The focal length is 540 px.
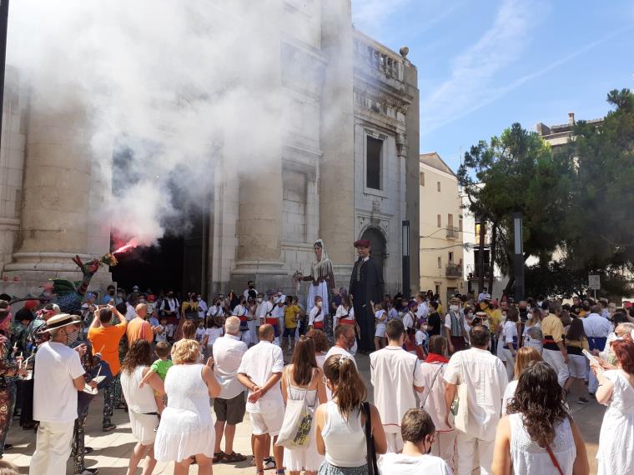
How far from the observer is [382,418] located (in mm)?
4027

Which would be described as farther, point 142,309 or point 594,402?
point 594,402

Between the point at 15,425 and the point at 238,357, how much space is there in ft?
11.1

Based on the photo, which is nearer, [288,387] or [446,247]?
[288,387]

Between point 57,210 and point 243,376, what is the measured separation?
7.25 metres

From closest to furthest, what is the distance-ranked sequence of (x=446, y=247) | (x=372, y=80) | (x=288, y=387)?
(x=288, y=387)
(x=372, y=80)
(x=446, y=247)

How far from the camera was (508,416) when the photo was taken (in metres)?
2.55

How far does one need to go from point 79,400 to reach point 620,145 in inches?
691

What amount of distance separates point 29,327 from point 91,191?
599 cm

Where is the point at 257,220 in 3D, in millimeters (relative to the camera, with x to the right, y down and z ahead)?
(-1617, -464, 14508)

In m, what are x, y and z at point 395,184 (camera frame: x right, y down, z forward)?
(3.10, -2.08, 21.05)

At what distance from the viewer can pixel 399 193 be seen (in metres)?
21.1

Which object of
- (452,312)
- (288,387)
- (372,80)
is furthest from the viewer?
(372,80)

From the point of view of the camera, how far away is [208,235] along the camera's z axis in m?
14.6

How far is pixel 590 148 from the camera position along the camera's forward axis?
17.0 metres

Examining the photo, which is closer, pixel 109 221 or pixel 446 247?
pixel 109 221

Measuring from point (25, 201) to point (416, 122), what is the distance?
15939 millimetres

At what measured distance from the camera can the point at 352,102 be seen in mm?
18141

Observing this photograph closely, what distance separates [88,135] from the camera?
10.6 m

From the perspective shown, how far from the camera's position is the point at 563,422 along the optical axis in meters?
2.49

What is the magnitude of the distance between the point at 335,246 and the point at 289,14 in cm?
713

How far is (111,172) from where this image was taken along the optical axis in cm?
1159

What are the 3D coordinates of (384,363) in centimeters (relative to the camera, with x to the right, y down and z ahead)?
(51, 96, 404)
